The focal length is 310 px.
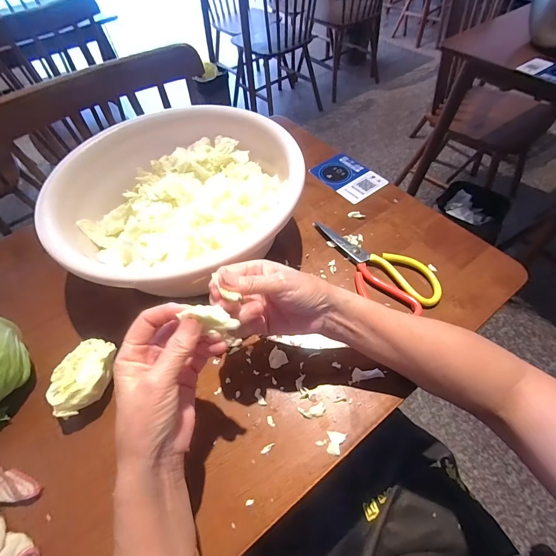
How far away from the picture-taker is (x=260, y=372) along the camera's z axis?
0.373m

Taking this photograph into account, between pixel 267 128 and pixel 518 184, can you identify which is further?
pixel 518 184

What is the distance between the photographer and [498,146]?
1491 mm

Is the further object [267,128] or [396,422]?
[396,422]

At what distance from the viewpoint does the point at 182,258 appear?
34.9 centimetres

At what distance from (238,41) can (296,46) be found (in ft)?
1.287

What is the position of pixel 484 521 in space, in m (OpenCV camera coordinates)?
(0.307, 0.363, 0.457)

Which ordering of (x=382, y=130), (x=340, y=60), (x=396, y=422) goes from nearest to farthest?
(x=396, y=422), (x=382, y=130), (x=340, y=60)

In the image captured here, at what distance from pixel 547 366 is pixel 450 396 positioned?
1145 millimetres

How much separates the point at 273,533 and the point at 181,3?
277.9 cm

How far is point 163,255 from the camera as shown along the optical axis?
0.354 meters

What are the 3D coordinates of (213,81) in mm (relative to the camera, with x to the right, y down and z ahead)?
(-440, -1344, 2094)

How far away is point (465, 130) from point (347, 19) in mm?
1390

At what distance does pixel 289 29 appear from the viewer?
1765 millimetres

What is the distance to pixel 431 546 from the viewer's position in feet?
1.330

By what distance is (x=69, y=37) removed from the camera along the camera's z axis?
99.2 cm

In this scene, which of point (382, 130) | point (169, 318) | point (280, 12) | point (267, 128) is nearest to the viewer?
point (169, 318)

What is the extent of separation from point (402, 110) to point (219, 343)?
2341 mm

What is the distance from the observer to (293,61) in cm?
239.8

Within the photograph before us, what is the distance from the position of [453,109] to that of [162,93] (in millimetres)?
974

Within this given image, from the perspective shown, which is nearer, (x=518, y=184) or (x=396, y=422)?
(x=396, y=422)

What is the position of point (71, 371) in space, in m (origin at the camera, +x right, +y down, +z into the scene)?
(-0.231, 0.104, 0.343)

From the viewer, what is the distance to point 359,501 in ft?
1.661
